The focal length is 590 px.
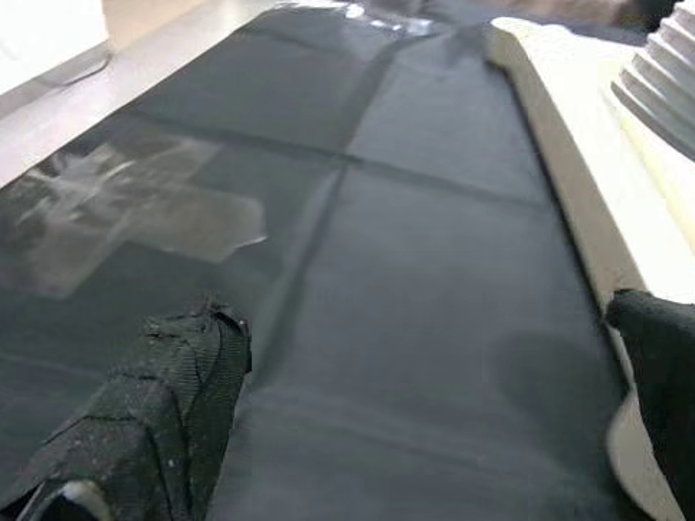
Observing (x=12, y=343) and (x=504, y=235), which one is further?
(x=504, y=235)

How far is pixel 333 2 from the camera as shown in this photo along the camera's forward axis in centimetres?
58.1

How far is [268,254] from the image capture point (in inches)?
10.05

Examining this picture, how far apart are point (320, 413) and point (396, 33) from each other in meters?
0.428

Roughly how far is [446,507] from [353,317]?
84mm

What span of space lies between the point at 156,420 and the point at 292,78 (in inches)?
14.77

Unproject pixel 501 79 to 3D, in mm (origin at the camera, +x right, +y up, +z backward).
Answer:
(129, 151, -475)

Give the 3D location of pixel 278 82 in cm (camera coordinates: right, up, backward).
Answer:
(-4.6, 12.1, -40.2)

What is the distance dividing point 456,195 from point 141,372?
0.264 meters

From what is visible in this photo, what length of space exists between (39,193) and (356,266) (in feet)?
0.473

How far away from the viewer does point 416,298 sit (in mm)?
244

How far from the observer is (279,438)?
0.599 feet

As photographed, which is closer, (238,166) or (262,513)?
(262,513)

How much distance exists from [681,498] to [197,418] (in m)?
0.067

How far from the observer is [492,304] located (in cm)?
24.7

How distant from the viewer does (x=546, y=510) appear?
0.172 m

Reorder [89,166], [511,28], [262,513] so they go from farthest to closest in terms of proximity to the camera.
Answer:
1. [511,28]
2. [89,166]
3. [262,513]

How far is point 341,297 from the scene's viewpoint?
0.239 meters

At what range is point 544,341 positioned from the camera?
0.232 m

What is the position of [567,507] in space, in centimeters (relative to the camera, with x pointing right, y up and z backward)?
(6.9, -7.7, -17.4)

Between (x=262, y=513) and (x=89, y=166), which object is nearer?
(x=262, y=513)

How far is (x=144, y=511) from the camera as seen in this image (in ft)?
0.215

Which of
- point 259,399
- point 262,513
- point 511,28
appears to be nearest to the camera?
point 262,513
